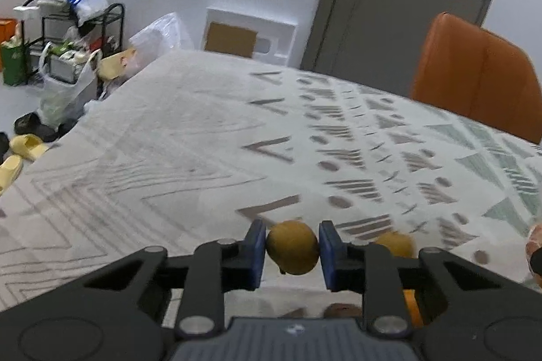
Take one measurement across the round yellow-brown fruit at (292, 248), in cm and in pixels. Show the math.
Real span: about 2.2 cm
Endpoints: (292, 220), (292, 274)
Apparent span = 274 - 220 = 54 px
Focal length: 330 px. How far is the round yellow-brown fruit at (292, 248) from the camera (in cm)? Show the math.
Depth = focal length * real span / apparent span = 330 * 2.2 / 54 = 13.4 cm
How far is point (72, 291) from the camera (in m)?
0.06
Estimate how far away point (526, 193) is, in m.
0.35
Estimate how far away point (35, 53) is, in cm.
149.6
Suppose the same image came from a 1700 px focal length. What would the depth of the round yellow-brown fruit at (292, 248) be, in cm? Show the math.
Depth = focal length * real span / apparent span = 1700 * 2.2 / 54 = 69.3 cm
